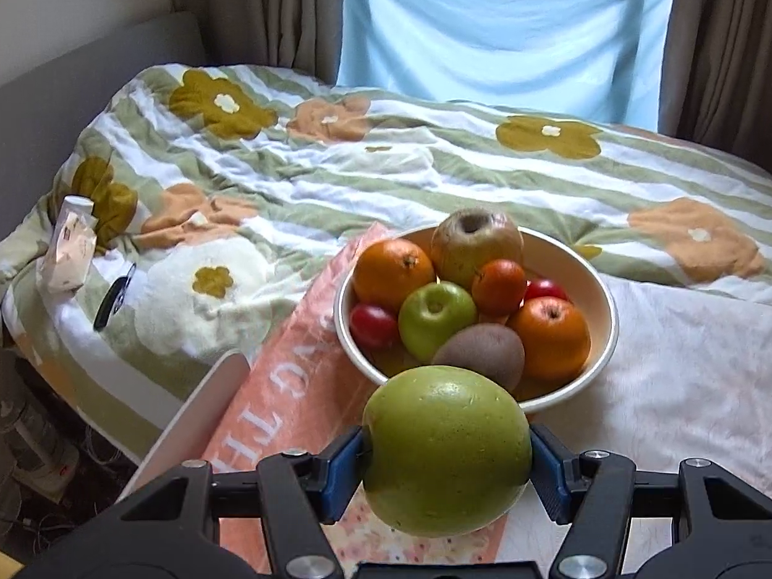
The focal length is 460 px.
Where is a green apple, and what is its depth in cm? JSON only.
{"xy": [447, 437], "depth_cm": 11.7}
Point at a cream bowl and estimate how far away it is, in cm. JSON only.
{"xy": [547, 259], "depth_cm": 37.7}
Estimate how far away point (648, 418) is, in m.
0.289
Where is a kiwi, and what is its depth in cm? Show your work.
Location: (492, 351)
Endpoints: (450, 338), (523, 364)
Size in the image = sqrt((523 - 450)^2 + (364 - 338)^2) = 77 px
Actual size ≈ 4.4 cm
Depth = focal length * actual size / size in the image = 460 * 4.4 / 77 = 26.3 cm
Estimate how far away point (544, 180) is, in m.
0.909
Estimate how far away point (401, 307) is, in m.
0.312
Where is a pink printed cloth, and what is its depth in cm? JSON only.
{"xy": [303, 393], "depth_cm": 30.1}
